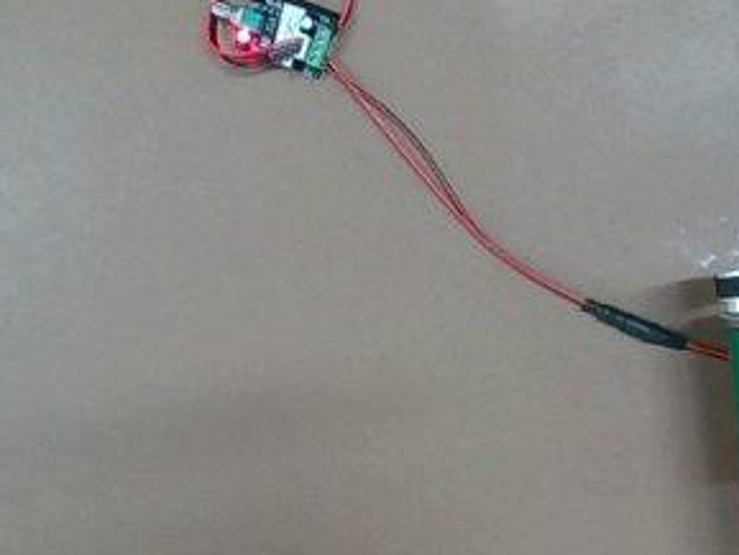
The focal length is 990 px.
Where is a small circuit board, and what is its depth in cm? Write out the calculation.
Position in the image: (274, 19)
Edge pixels: (241, 13), (332, 48)
Span in pixels = sqrt((332 - 241)^2 + (48 - 13)^2) = 97 px
True span ≈ 5.2 cm
Distance = focal length * true span / span in pixels = 990 * 5.2 / 97 = 53.1 cm
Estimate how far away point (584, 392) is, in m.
0.559
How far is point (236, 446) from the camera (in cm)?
58.1
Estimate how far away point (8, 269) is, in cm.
56.8
